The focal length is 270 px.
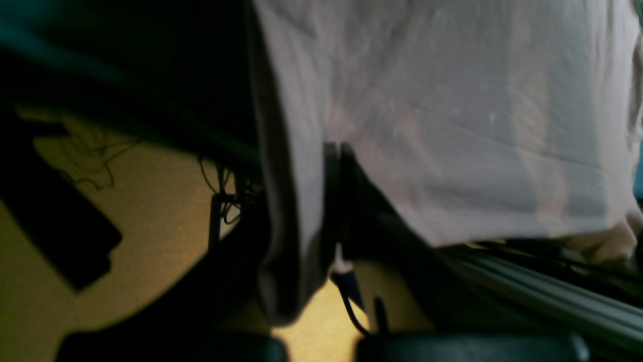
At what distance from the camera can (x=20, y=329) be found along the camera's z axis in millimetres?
682

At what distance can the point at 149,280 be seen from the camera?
0.81 meters

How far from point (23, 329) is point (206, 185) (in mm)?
578

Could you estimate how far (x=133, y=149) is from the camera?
742 millimetres

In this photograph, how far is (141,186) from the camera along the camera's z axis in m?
0.77

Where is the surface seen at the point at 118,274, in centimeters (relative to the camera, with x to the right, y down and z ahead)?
(-59.4, 25.7, 77.2)

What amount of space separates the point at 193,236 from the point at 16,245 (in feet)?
1.31

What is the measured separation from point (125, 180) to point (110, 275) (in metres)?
0.28

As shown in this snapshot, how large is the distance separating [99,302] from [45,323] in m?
0.12

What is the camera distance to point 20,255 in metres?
0.66

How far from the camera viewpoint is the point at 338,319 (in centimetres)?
118.6

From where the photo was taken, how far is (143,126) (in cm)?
10.7

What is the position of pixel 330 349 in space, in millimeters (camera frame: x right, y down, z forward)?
(15, 725, 1192)

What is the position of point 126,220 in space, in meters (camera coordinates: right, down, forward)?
(-0.564, 0.104, 0.763)

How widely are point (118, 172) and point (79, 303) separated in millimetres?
378

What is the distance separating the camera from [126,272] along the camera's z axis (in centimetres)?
78.1

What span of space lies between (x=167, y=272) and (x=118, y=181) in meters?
0.30

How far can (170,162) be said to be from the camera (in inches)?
31.31
